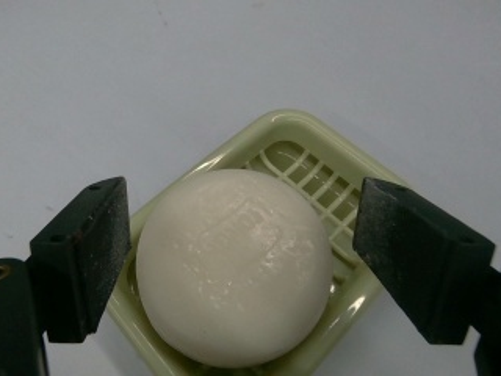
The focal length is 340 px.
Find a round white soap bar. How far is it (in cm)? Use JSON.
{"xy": [234, 256], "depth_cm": 10.8}
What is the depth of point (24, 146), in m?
0.20
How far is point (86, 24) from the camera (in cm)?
24.7
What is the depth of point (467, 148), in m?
0.19
